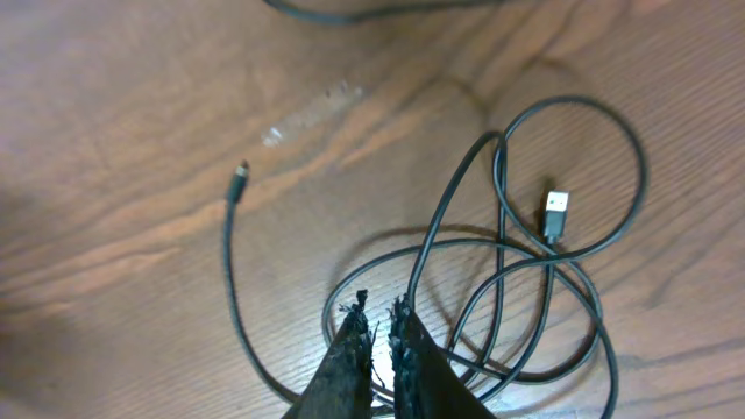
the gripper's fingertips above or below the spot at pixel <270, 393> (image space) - Above
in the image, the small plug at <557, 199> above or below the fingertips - Above
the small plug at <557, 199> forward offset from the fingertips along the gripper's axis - 15 cm
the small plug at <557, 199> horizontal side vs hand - Right
